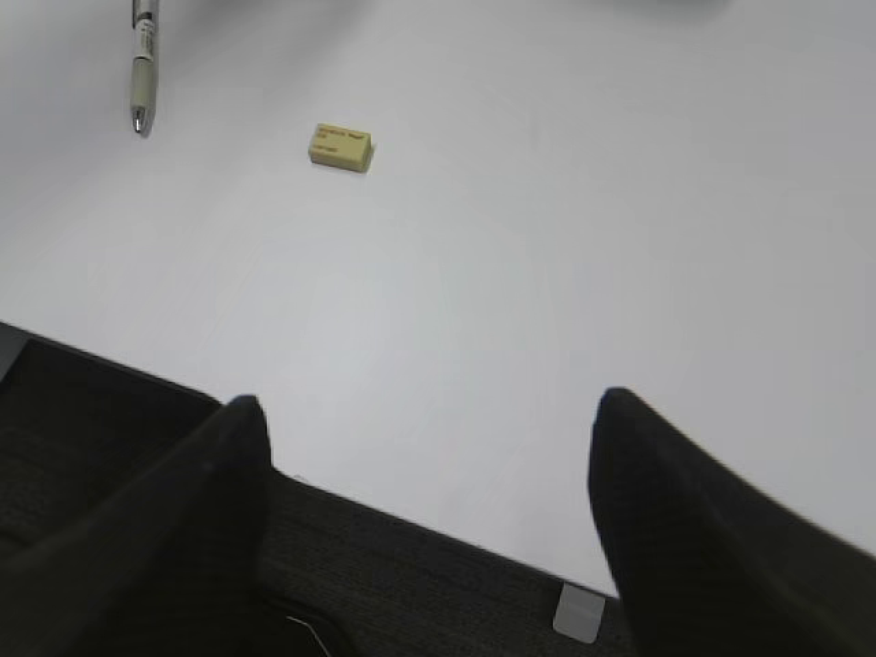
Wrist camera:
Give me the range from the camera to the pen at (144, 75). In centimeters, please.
41 centimeters
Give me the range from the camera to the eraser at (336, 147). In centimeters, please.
38 centimeters
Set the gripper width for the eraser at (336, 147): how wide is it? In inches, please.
1 inch
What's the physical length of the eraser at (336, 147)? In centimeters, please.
3 centimeters
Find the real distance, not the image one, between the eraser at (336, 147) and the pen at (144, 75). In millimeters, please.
131 millimeters
